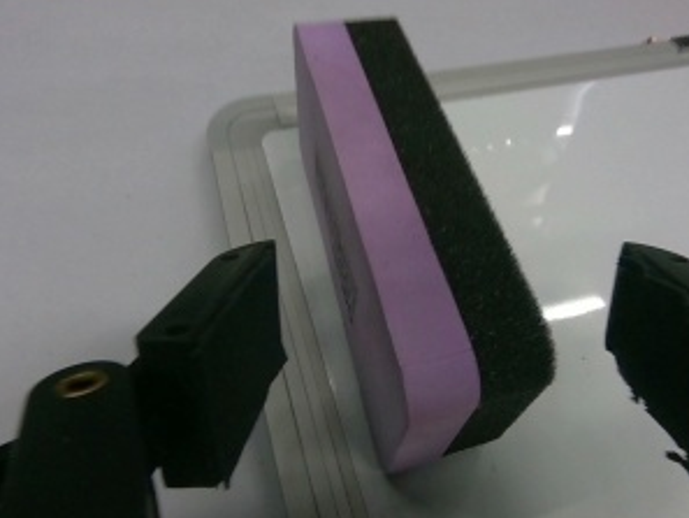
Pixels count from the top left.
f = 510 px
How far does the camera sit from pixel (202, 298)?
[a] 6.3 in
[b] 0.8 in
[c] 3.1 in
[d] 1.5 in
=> [c]
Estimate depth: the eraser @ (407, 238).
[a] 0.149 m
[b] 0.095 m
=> [b]
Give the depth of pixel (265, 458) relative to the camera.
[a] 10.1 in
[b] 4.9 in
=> [b]
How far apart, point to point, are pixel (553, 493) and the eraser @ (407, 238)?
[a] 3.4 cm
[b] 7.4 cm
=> [b]
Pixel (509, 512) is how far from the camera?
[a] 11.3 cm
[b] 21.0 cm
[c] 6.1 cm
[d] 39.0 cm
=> [a]
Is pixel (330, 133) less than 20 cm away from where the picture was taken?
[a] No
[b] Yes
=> [b]
